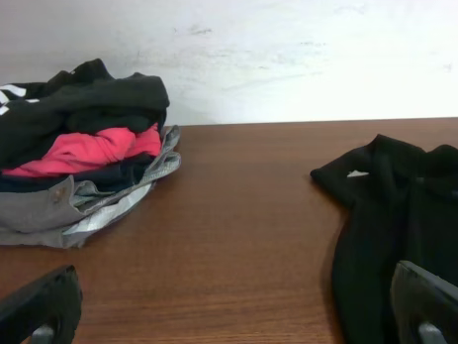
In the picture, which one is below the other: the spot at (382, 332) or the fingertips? the spot at (382, 332)
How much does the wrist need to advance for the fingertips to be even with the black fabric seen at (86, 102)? 29.4 cm
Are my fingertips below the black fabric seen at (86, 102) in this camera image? yes
